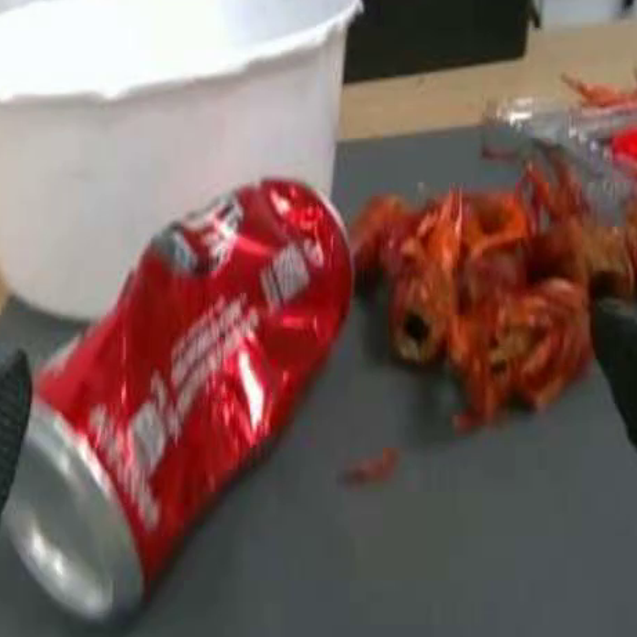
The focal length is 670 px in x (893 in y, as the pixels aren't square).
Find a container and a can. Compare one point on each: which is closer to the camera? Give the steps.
Container: pixel (105, 111), depth ≈ 27.1 cm
Can: pixel (174, 390), depth ≈ 20.4 cm
Comparison: 20.4 < 27.1
Answer: can
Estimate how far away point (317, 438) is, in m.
0.256
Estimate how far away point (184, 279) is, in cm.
22.1
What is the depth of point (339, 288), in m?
0.262
